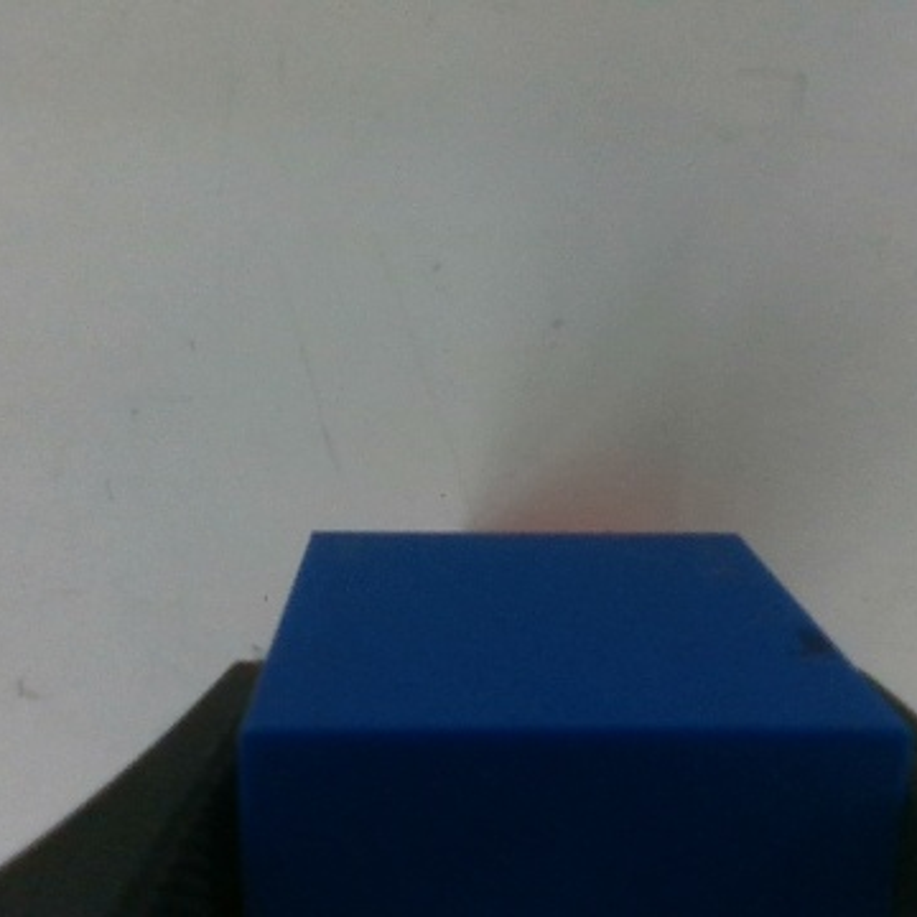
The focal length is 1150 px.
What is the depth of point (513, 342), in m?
0.26
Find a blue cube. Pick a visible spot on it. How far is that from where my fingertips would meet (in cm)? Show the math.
Where the fingertips would meet: pixel (528, 774), depth ≈ 11.9 cm
Blue cube: pixel (566, 729), depth ≈ 10.7 cm
Forward = object depth − fingertip depth = 10.7 − 11.9 = -1.2 cm
Right of the fingertips ≈ 0.3 cm
Down from the fingertips ≈ -0.7 cm
Total distance = √(forward² + right² + down²) = √((-1.2)² + 0.3² + (-0.7)²) = 1.4 cm
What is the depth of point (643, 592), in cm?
15.7
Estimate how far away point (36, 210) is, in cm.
25.4
